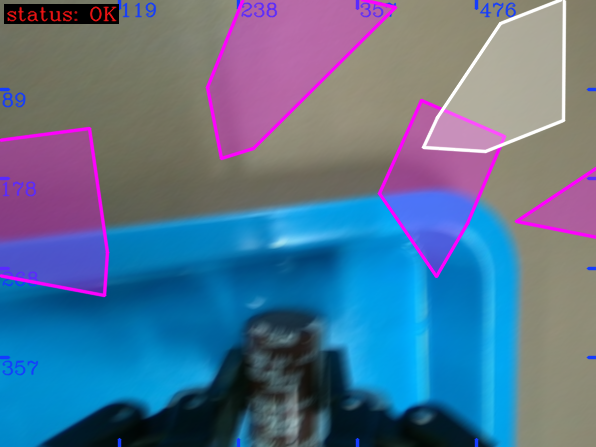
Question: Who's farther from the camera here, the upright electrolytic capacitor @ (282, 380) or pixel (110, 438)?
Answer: The upright electrolytic capacitor @ (282, 380)

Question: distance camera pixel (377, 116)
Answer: 15.7 centimetres

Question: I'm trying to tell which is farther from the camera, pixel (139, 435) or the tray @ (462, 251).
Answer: The tray @ (462, 251)

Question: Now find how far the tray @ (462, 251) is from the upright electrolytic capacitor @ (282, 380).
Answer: 8.0 centimetres

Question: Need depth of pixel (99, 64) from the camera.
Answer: 13.5 centimetres

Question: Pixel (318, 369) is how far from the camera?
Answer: 14.0 centimetres

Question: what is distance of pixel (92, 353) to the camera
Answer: 14.9 centimetres

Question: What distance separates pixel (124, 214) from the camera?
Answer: 14.4 centimetres

